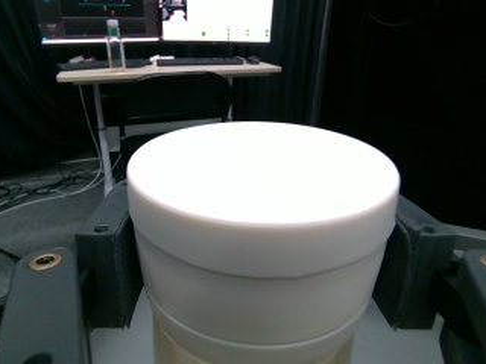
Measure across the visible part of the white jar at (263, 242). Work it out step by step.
Actual size ≈ 5.0 cm
Endpoints: (137, 242), (386, 242)
Size in the image = 386 - 137 = 249 px
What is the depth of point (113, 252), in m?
0.072
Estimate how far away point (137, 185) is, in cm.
6.6
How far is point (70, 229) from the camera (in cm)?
158.1
